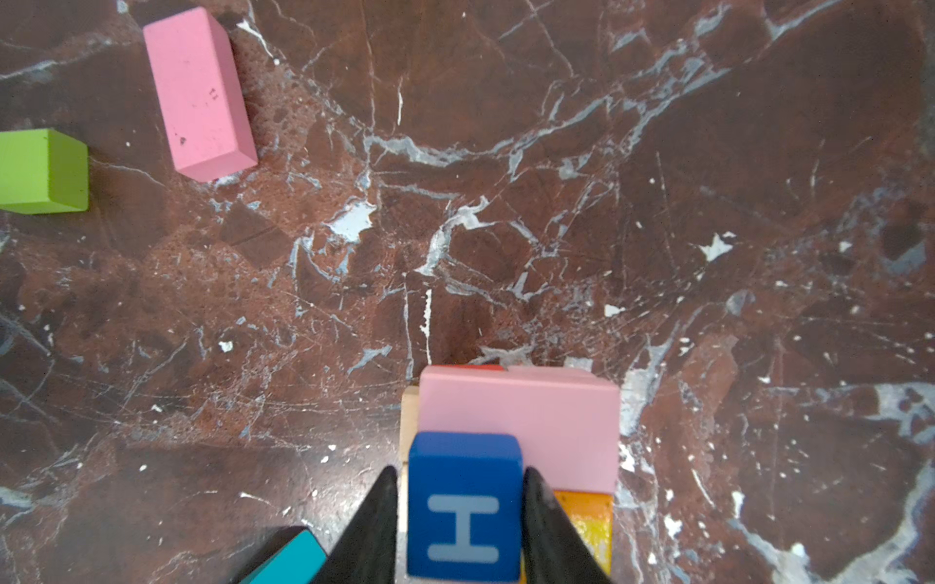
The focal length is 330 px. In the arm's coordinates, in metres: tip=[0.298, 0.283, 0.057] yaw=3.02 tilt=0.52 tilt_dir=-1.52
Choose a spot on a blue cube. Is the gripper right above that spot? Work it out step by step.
Blue cube: pixel (464, 505)
Spot straight below the gripper: (452, 481)
Gap right in the image ≈ 0.004 m
Gap up in the image ≈ 0.000 m
Image right, in the arm's axes = (cos(yaw), sin(yaw)) = (cos(3.02), sin(3.02)) = (-0.993, 0.121)
Image up, in the arm's axes = (-sin(yaw), cos(yaw)) = (-0.121, -0.993)
Move = gap right · image right + gap up · image up = 0.004 · (-0.993, 0.121) + 0.000 · (-0.121, -0.993) = (-0.004, 0.000) m
Target = tip + move = (0.298, 0.283) + (-0.004, 0.000) = (0.294, 0.283) m
Length of the move = √((-0.004)² + 0.000²) = 0.004 m
Lined up (within 0.02 m)? 0.004 < 0.02, so yes
